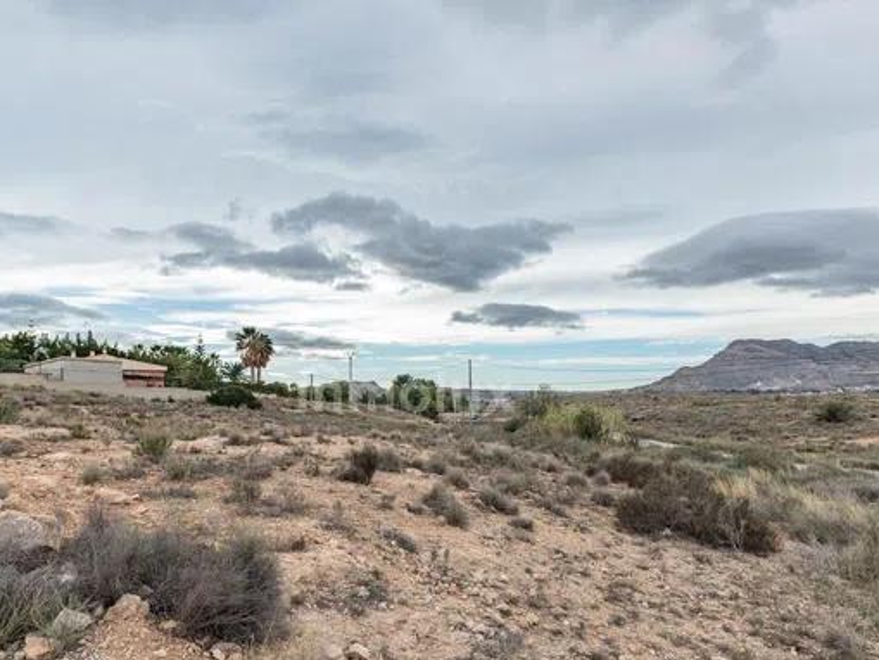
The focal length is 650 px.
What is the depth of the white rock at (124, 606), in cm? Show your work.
Edges: (105, 614), (149, 611)
Real span ≈ 29.8 cm
Span in the image = √((149 − 105)² + (614 − 611)²) = 44 px
Distance from the camera = focal length × real span ÷ span in the image = 650 × 29.8 ÷ 44 = 440.2 cm
